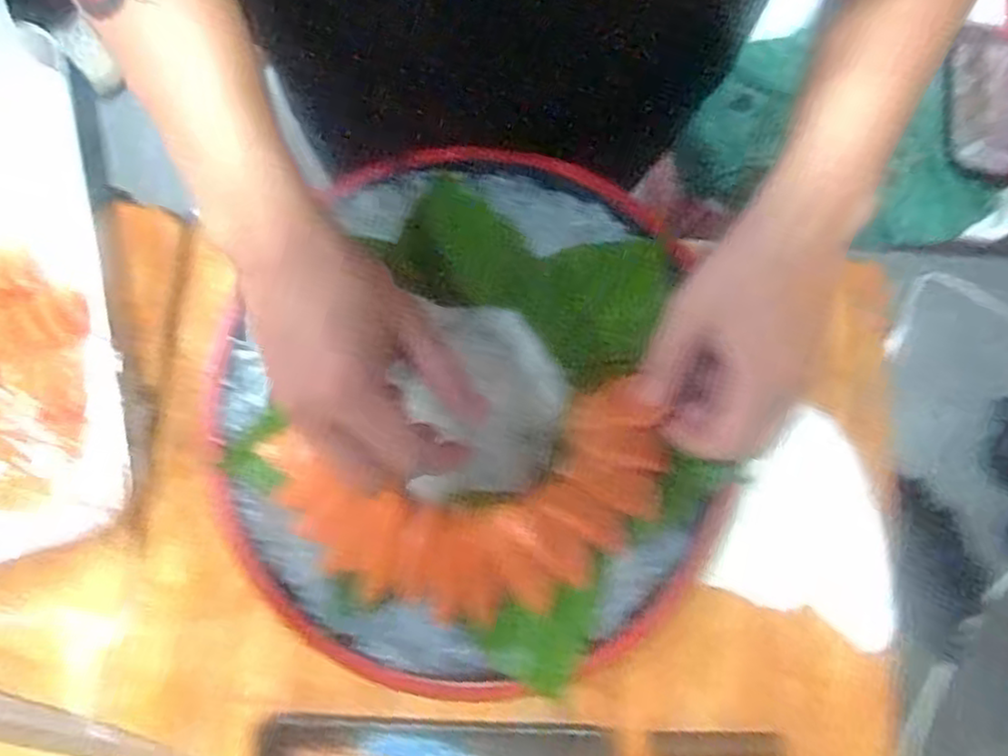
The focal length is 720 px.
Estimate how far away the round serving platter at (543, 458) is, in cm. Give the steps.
Edge pixels: (467, 147), (467, 700)
Actual size ≈ 32.6 cm
Apparent size = 700 - 147 = 553 px
Depth = focal length × actual size / apparent size = 720 × 32.6 / 553 = 42.4 cm
